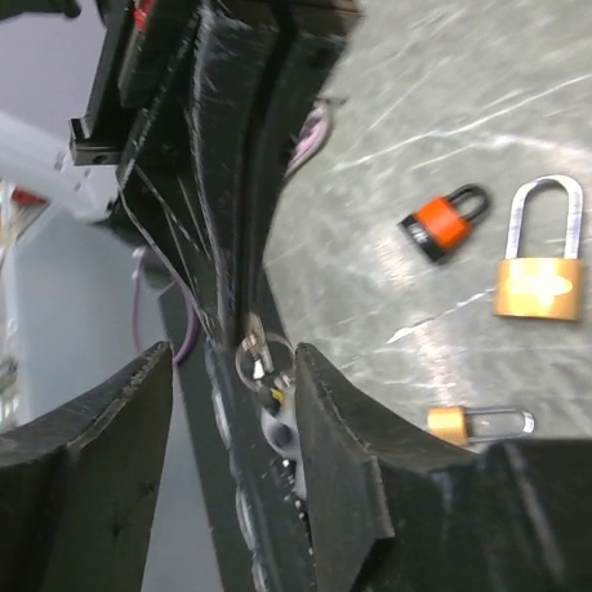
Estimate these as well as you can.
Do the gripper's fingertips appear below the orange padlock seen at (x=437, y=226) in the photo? Yes.
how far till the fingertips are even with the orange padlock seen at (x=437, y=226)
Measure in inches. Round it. 9 inches.
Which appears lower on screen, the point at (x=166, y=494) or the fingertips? The point at (x=166, y=494) is lower in the picture.
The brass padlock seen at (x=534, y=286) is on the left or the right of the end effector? I'd say right.
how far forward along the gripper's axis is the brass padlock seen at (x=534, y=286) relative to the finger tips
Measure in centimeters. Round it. 16 centimeters ahead.
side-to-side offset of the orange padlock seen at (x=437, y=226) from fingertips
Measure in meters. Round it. 0.16 meters right to line up with the orange padlock seen at (x=437, y=226).
